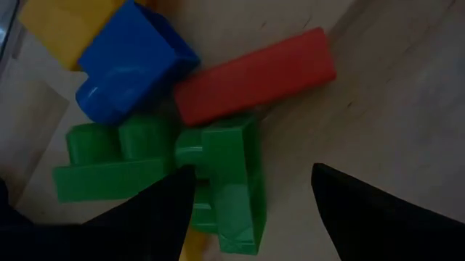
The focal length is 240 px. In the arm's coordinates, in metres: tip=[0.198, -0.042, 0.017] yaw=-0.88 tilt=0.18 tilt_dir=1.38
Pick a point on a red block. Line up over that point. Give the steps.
Red block: pixel (273, 72)
Where the gripper would land: (256, 170)
Gap right in the image ≈ 0.007 m
Gap up in the image ≈ 0.046 m
Image right, in the arm's axes = (cos(yaw), sin(yaw)) = (cos(-0.88), sin(-0.88)) = (0.637, -0.771)
Image up, in the arm's axes = (-sin(yaw), cos(yaw)) = (0.771, 0.637)
Move = gap right × image right + gap up × image up = 0.007 × (0.637, -0.771) + 0.046 × (0.771, 0.637) = (0.040, 0.024) m
Target = tip + move = (0.198, -0.042) + (0.040, 0.024) = (0.238, -0.018) m
Distance to move = √(0.040² + 0.024²) = 0.047 m
Lined up before the move (within 0.02 m)? 0.047 ≥ 0.02, so no
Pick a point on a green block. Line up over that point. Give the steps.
Green block: pixel (121, 159)
Where the gripper would land: (256, 170)
Gap right in the image ≈ -0.069 m
Gap up in the image ≈ 0.003 m
Image right, in the arm's axes = (cos(yaw), sin(yaw)) = (cos(-0.88), sin(-0.88)) = (0.637, -0.771)
Image up, in the arm's axes = (-sin(yaw), cos(yaw)) = (0.771, 0.637)
Move = gap right × image right + gap up × image up = -0.069 × (0.637, -0.771) + 0.003 × (0.771, 0.637) = (-0.042, 0.055) m
Target = tip + move = (0.198, -0.042) + (-0.042, 0.055) = (0.156, 0.013) m
Distance to move = √((-0.042)² + 0.055²) = 0.069 m
Lined up before the move (within 0.02 m)? 0.069 ≥ 0.02, so no
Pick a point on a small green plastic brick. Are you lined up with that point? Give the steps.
Small green plastic brick: pixel (220, 148)
Where the gripper would land: (256, 170)
Gap right in the image ≈ -0.016 m
Gap up in the image ≈ 0.012 m
Image right, in the arm's axes = (cos(yaw), sin(yaw)) = (cos(-0.88), sin(-0.88)) = (0.637, -0.771)
Image up, in the arm's axes = (-sin(yaw), cos(yaw)) = (0.771, 0.637)
Move = gap right × image right + gap up × image up = -0.016 × (0.637, -0.771) + 0.012 × (0.771, 0.637) = (-0.001, 0.020) m
Target = tip + move = (0.198, -0.042) + (-0.001, 0.020) = (0.197, -0.022) m
Distance to move = √((-0.001)² + 0.020²) = 0.02002 m
Lined up (within 0.02 m)? 0.02002 ≥ 0.02, so no
